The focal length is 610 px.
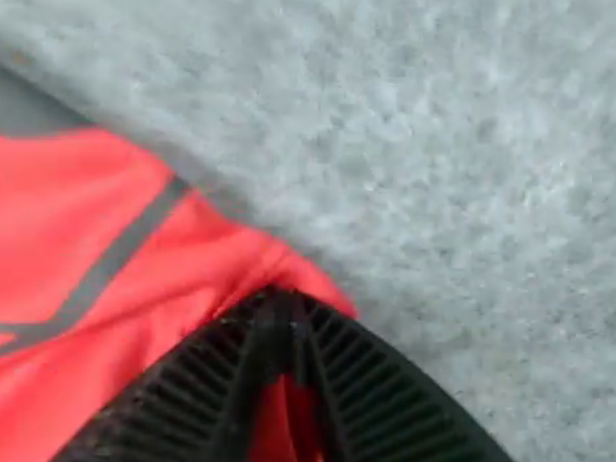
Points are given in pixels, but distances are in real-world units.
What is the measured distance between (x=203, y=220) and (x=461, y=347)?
6.2 cm

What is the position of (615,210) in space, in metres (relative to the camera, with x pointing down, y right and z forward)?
(-0.004, 0.062, 0.120)

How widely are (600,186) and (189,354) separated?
0.085 m

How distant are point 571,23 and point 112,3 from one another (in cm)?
8.0

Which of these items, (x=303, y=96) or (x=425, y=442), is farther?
(x=303, y=96)

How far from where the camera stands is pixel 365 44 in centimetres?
10.7

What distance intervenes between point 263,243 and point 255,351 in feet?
0.067

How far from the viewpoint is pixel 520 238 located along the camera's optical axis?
12.1 centimetres

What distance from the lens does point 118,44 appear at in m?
0.106

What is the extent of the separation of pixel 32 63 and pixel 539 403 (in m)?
0.124

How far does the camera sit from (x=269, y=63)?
10.8 cm

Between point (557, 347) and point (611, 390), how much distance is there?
18 mm

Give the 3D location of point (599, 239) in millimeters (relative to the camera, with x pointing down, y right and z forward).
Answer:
(2, 59, 122)

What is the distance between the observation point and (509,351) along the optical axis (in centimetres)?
13.1

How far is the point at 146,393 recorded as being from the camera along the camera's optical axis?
97mm

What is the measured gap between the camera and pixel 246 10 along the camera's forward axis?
0.104 m

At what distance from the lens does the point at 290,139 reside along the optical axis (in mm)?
113

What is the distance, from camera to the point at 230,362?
4.30 inches

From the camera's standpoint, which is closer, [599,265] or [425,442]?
[425,442]

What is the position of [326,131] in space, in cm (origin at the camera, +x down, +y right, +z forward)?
(-1.9, 0.3, 11.2)
